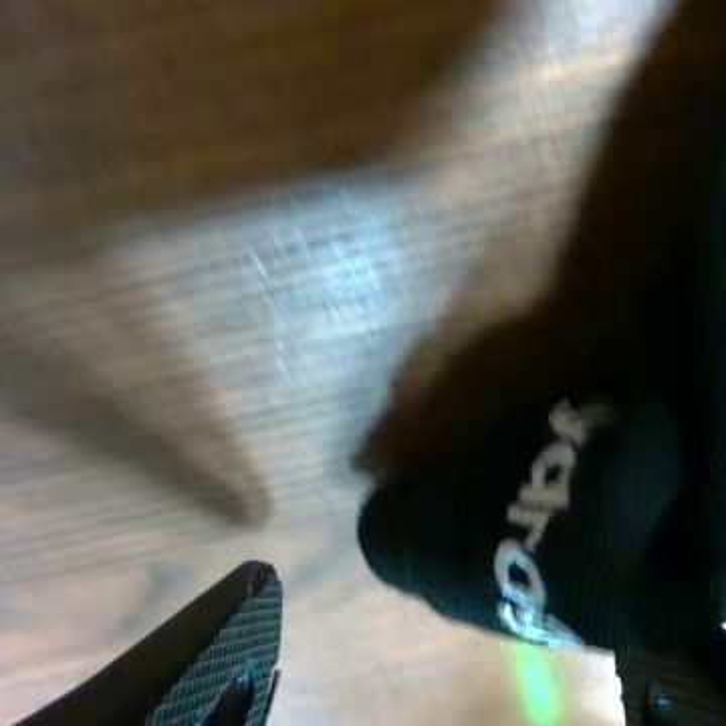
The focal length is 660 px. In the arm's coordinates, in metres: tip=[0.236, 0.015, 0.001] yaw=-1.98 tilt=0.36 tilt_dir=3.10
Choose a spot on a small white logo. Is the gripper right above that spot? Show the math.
Small white logo: at (543, 493)
Where the gripper would land: (437, 512)
Offset right in the image: about 0.011 m
Offset up in the image: about 0.028 m
Image right, in the arm's axes = (cos(yaw), sin(yaw)) = (cos(-1.98), sin(-1.98)) = (-0.398, -0.917)
Image up, in the arm's axes = (-sin(yaw), cos(yaw)) = (0.917, -0.398)
Move = offset right * image right + offset up * image up = 0.011 * (-0.398, -0.917) + 0.028 * (0.917, -0.398) = (0.021, -0.021) m
Target = tip + move = (0.236, 0.015) + (0.021, -0.021) = (0.257, -0.006) m
Distance to move = sqrt(0.021^2 + (-0.021)^2) = 0.030 m
Lined up (within 0.02 m)? 0.030 >= 0.02, so no
